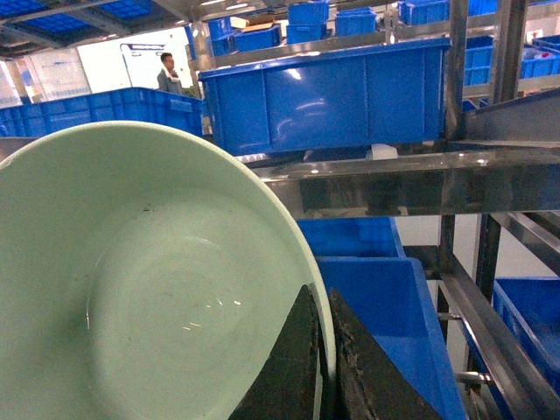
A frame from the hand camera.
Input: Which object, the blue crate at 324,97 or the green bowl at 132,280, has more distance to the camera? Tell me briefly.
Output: The blue crate, by depth.
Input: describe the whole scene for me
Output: A pale green, smooth round object fills the lower left, right up against a black gripper part. Behind it are metal shelves holding blue bins on several levels. A person is visible in the background at the upper left.
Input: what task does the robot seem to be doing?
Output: Handling a pale green dish-like object near storage shelves
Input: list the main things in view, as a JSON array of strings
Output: ["pale green round object", "black gripper part", "blue bins", "metal shelving", "person in background"]
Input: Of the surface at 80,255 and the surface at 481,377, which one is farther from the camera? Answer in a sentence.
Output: I think the surface at 481,377.
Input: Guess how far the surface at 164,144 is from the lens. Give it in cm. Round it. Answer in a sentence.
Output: The camera is 9 centimetres from the surface at 164,144.
